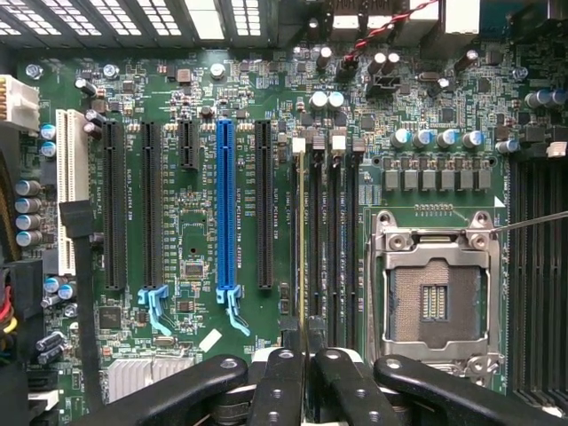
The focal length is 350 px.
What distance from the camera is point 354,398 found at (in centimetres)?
8.3

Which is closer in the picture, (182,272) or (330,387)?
(330,387)

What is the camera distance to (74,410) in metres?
0.196

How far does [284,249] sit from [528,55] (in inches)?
7.05

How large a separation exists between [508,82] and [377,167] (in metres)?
0.091

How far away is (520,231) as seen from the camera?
199 millimetres

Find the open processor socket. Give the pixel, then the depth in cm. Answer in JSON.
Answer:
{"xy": [431, 297], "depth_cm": 19.7}

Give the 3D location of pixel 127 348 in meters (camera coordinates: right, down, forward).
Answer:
(-0.088, 0.074, 0.196)

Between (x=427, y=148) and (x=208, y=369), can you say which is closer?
(x=208, y=369)

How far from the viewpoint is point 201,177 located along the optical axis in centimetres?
19.5

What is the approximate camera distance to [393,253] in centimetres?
19.2

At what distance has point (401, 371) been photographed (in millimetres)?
96

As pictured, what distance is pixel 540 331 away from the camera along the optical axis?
200 millimetres

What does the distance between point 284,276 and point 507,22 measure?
0.620ft

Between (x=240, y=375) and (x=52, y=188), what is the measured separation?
16.4cm

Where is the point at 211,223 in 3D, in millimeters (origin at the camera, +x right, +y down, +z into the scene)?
(-40, 3, 196)

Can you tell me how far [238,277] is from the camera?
197mm

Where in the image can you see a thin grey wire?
(532,221)

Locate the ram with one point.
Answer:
[301,248]
